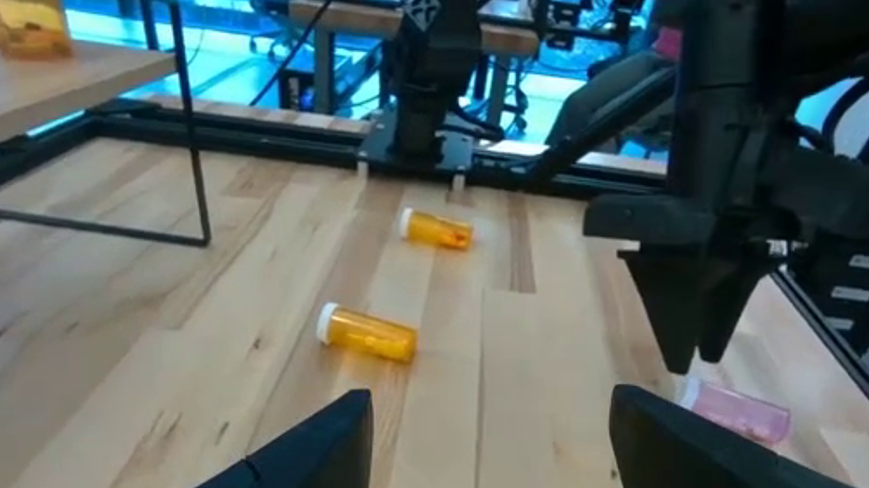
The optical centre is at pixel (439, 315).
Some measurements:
Could you estimate how far the orange bottle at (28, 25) is from the gripper's fingertips in each direction? Please give signed x, y, z in mm, where the axes are x right, y down, z forward.
[-247, -186, 210]
